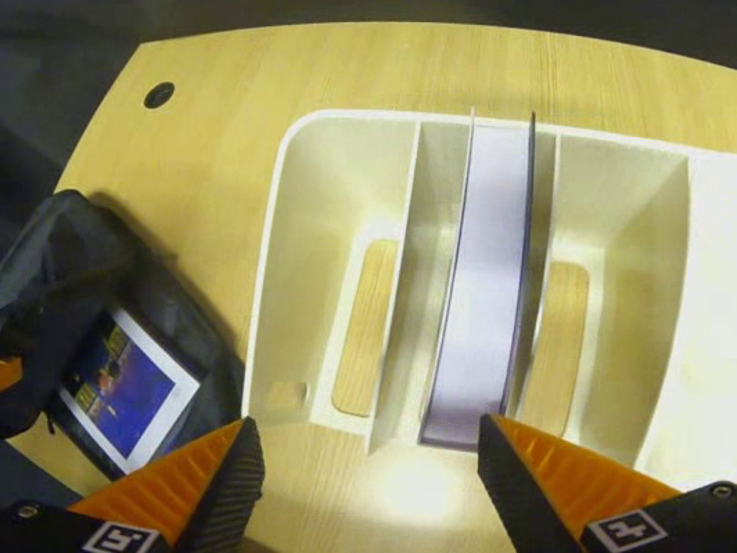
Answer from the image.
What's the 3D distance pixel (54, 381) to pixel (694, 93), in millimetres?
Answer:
803
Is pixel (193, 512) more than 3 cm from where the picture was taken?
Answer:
yep
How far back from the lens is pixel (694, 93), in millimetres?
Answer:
362
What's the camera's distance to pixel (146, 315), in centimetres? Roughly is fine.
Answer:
42
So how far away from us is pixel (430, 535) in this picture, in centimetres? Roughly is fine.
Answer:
33
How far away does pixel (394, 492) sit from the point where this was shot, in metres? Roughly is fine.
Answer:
0.35
